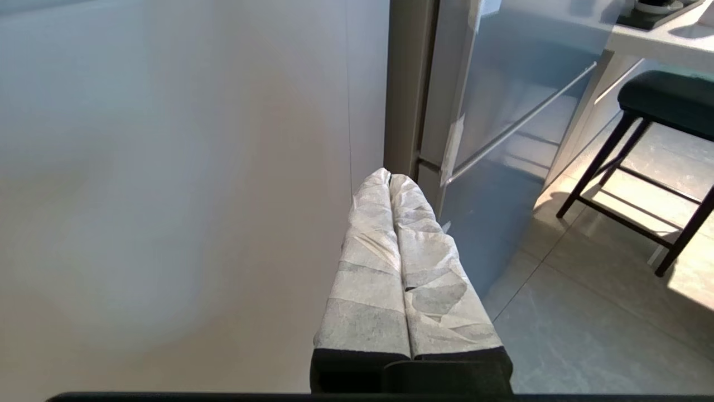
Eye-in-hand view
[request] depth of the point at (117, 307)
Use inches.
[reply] approx. 13.0 in
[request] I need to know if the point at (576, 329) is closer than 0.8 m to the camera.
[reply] nope
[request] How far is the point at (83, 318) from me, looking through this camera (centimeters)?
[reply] approx. 31.0 cm
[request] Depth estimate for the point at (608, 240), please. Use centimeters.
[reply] approx. 145.1 cm
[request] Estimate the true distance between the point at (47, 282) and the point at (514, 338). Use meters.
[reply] approx. 1.219 m
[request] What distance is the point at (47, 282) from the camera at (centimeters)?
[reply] approx. 27.7 cm
